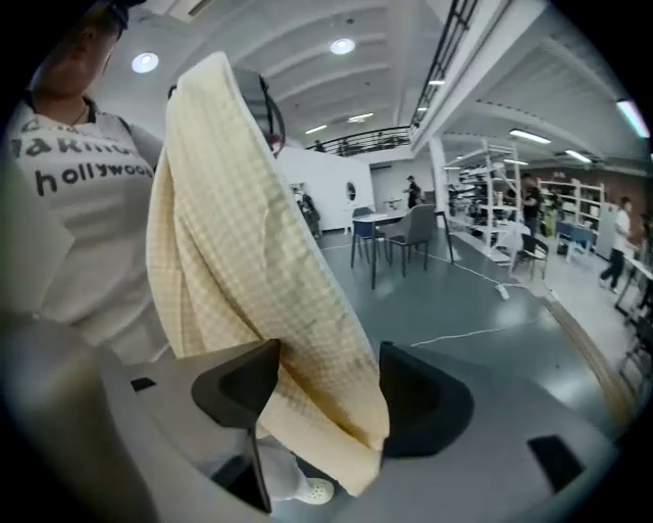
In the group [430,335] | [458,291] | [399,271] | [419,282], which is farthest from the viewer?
[399,271]

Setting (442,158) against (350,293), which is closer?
(350,293)

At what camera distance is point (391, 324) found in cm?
113.7

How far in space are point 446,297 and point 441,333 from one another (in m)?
0.477

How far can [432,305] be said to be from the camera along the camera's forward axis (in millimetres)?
1197

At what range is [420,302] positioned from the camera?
4.180 feet

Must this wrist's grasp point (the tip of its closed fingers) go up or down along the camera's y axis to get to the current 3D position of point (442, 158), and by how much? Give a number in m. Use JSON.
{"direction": "up", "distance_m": 2.687}

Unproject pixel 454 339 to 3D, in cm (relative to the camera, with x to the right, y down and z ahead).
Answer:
(89.6, 50.0, 83.0)

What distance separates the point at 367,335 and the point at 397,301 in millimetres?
493

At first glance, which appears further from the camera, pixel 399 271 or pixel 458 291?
pixel 399 271

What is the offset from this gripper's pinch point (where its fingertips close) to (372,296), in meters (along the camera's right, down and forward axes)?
(0.492, 0.246, 1.424)

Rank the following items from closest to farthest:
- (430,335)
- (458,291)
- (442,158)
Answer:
(430,335) → (458,291) → (442,158)

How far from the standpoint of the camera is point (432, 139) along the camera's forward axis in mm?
2674

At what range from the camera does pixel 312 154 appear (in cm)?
428.0

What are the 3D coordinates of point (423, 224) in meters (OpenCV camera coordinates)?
(1.030, -0.455, 1.428)

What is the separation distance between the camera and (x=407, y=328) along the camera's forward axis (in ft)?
3.461

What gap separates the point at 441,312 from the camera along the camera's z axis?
110.1cm

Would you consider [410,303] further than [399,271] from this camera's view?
No

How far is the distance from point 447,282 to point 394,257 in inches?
38.15

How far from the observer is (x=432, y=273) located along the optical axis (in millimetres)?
1675

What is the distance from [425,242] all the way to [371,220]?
0.693 metres

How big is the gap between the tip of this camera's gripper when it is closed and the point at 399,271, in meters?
2.039

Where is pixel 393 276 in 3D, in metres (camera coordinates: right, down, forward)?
(0.838, 0.107, 1.817)

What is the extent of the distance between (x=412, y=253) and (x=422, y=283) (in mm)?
947

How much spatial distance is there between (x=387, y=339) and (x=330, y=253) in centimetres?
226.7

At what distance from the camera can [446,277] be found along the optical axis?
152.1cm
